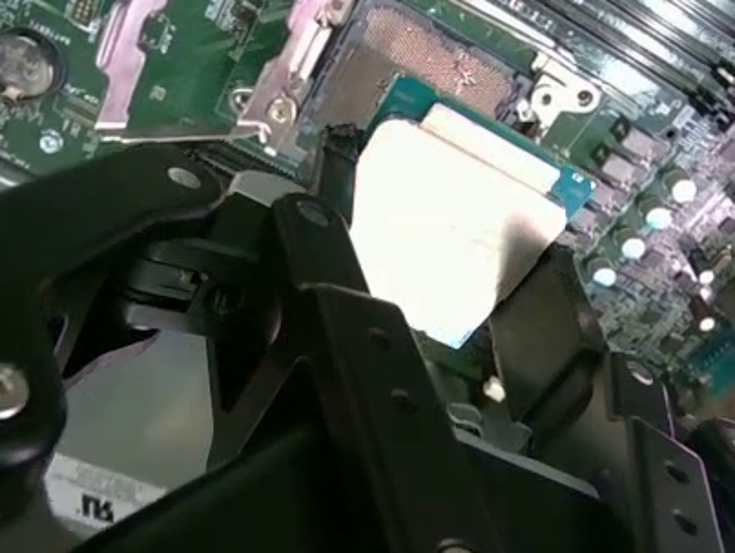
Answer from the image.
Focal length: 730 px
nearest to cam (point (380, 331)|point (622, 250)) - point (380, 331)
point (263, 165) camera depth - 24.5 centimeters
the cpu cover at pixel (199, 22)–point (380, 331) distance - 16.5 centimeters
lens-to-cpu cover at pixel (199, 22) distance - 22.2 centimeters
